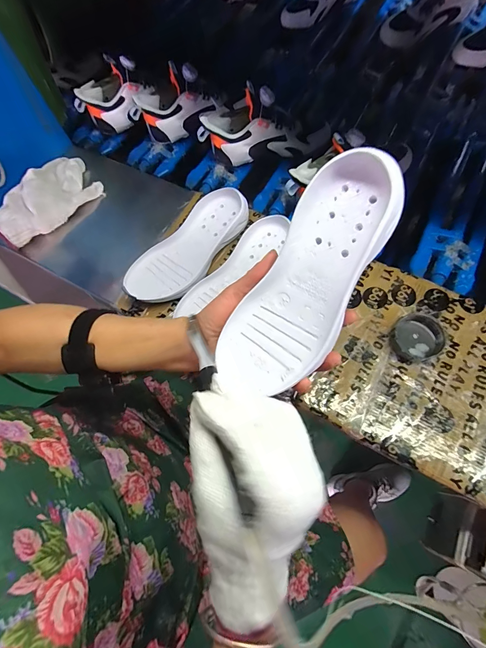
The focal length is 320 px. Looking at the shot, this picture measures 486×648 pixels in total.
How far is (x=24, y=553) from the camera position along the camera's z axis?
0.582 feet

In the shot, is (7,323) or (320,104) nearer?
(7,323)

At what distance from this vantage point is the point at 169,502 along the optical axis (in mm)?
378

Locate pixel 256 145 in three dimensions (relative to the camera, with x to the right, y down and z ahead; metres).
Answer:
(0.025, -0.310, 0.554)

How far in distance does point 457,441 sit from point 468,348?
0.121 m

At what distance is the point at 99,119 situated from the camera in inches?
24.50

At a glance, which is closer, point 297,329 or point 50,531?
point 50,531

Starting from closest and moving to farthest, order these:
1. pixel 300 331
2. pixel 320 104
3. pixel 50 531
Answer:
pixel 50 531, pixel 300 331, pixel 320 104

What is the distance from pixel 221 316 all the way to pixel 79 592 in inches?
8.63

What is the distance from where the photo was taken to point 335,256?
26.7cm

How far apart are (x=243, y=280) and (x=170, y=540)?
0.297 meters

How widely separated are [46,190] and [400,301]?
58.1 centimetres

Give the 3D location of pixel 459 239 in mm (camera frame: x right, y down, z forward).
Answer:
(342, -134, 503)

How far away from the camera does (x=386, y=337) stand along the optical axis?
1.401ft

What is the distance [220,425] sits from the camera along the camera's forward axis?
20.3 centimetres

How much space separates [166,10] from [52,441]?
1.048m

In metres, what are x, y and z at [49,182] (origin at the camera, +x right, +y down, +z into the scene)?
(-0.323, -0.237, 0.533)

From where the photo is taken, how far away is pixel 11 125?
2.063 feet

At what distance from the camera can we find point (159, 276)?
18.71 inches

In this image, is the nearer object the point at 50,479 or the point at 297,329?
the point at 50,479

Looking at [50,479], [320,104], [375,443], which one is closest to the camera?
[50,479]

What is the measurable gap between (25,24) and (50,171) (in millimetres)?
235

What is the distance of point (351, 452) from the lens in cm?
101.8
